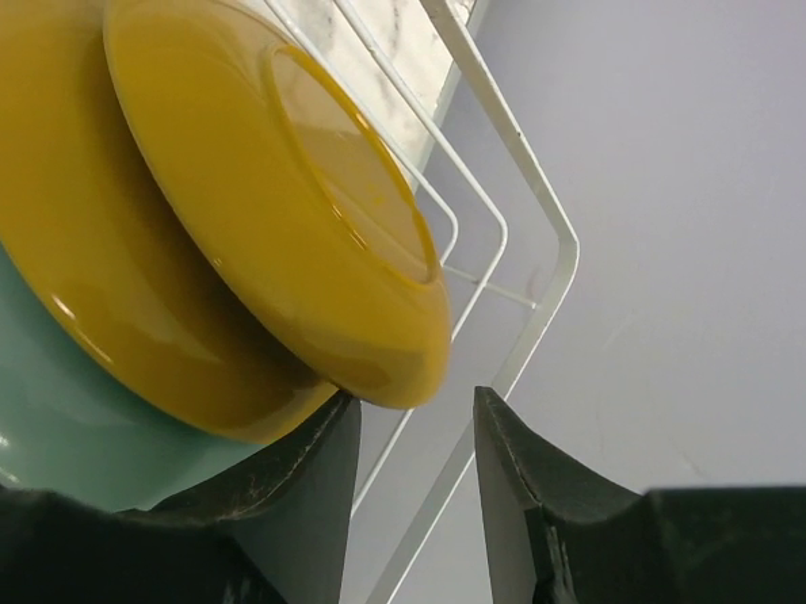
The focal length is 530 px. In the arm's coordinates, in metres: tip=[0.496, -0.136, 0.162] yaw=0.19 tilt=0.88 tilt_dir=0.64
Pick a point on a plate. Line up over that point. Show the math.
Plate: pixel (285, 186)
Going straight down, the gripper lands at: (415, 398)
Error right in the image ≈ -0.021 m
Error up in the image ≈ 0.061 m
Image right, in the arm's axes = (cos(yaw), sin(yaw)) = (cos(0.19), sin(0.19)) = (0.982, 0.189)
Image up, in the arm's axes = (-sin(yaw), cos(yaw)) = (-0.189, 0.982)
Move = error right * image right + error up * image up = -0.021 * (0.982, 0.189) + 0.061 * (-0.189, 0.982) = (-0.032, 0.056) m
New position = tip + move = (0.496, -0.136) + (-0.032, 0.056) = (0.464, -0.080) m
Distance to move = sqrt((-0.032)^2 + 0.056^2) = 0.064 m
Already lined up (within 0.02 m)? 0.064 >= 0.02, so no
